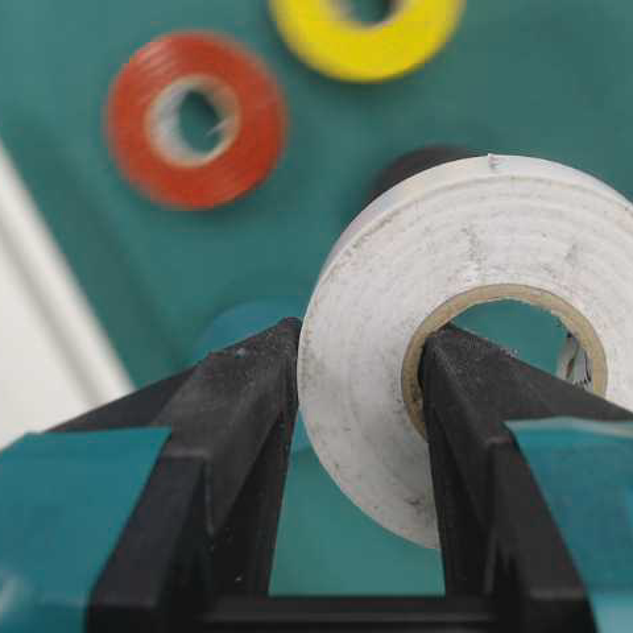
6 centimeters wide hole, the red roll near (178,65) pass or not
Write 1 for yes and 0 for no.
0
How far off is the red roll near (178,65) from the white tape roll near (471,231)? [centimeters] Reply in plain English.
The white tape roll near (471,231) and the red roll near (178,65) sit about 25.9 centimeters from each other.
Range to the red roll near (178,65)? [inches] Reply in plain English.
The z-distance from the camera to the red roll near (178,65) is 14.1 inches.
